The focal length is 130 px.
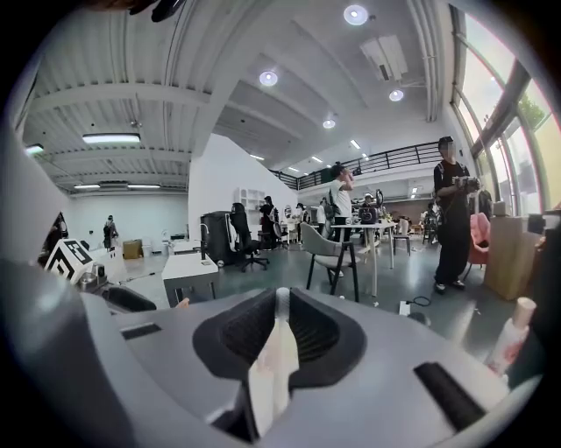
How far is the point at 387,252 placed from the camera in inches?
108.19

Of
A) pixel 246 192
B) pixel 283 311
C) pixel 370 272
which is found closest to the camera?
pixel 283 311

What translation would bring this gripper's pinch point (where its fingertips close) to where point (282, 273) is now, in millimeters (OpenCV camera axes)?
(-5, 748, 1979)

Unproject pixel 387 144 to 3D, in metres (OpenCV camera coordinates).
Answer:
(4.483, -3.430, 4.310)

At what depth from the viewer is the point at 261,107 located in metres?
5.021

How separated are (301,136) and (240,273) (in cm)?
822.2

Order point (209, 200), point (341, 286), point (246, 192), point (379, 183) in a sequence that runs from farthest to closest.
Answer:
1. point (379, 183)
2. point (246, 192)
3. point (209, 200)
4. point (341, 286)

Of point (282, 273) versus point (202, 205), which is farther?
point (202, 205)

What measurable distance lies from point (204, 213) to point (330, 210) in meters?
2.864

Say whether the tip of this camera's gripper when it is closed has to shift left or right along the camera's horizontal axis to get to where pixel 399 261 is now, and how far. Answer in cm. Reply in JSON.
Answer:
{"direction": "right", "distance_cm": 225.1}

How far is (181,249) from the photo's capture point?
5.577 feet

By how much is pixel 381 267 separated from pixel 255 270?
2.201 m

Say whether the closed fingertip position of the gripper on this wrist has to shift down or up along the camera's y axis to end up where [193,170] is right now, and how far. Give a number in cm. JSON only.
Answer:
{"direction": "up", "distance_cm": 127.0}

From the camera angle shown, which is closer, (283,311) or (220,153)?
(283,311)

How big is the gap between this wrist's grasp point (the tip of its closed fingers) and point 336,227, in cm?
163.1

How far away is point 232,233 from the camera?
8.701ft

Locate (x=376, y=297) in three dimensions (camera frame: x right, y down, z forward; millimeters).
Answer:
(975, 774, 1119)

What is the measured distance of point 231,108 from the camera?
4768mm

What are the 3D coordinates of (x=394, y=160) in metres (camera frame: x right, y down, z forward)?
(4.647, -2.672, 4.250)

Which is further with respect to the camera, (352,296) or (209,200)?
(209,200)

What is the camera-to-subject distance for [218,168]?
356.7cm

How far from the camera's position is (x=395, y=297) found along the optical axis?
1.039 metres

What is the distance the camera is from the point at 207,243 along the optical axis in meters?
2.415

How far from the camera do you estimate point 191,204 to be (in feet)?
8.358

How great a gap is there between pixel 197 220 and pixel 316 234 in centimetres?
267.1

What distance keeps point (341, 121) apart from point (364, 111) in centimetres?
120.9

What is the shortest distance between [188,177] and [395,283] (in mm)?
6107
